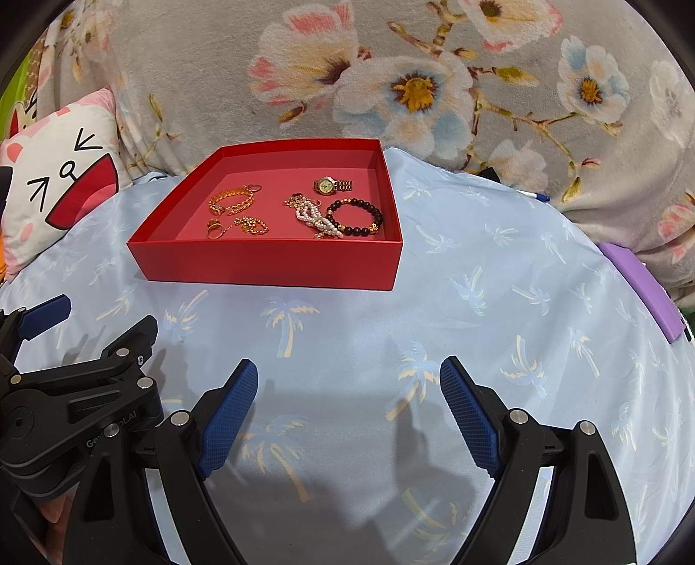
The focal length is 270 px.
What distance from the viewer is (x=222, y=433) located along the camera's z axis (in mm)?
71

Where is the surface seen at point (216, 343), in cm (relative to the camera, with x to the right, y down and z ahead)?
(-9.3, 3.6, 17.0)

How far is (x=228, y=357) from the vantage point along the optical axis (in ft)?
0.533

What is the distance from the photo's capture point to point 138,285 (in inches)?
8.16

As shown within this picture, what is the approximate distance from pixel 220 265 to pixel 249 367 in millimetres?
127

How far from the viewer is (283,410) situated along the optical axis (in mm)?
140

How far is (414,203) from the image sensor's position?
1.010ft

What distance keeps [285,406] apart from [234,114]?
46.7 centimetres

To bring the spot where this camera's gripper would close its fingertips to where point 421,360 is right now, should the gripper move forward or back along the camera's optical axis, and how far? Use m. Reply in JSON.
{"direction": "forward", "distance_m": 0.041}

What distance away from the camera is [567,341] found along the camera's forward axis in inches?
7.02

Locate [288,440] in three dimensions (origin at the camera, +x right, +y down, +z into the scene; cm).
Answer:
(-3.3, 8.0, 12.7)

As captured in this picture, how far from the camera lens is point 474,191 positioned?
0.331m

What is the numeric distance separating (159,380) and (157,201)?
1.079 ft

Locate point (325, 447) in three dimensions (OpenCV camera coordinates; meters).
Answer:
(-0.012, 0.082, 0.125)

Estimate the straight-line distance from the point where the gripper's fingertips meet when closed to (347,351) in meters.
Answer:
0.045

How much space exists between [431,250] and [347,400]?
0.566 ft

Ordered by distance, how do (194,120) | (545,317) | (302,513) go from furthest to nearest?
(194,120)
(545,317)
(302,513)

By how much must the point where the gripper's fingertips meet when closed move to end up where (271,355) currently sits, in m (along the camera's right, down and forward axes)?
(-0.052, 0.005, 0.039)

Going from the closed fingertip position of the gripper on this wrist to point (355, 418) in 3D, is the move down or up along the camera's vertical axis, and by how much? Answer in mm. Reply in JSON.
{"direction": "down", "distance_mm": 34}

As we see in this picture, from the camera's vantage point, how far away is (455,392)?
91 mm

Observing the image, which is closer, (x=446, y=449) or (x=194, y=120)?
(x=446, y=449)

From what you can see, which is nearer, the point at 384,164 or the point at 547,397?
the point at 547,397

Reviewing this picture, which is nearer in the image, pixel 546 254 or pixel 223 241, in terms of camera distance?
pixel 223 241

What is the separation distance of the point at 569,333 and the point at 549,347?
4.0 centimetres

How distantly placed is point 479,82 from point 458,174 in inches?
6.61

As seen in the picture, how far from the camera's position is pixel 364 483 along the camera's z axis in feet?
0.362

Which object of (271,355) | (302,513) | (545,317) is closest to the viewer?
(302,513)
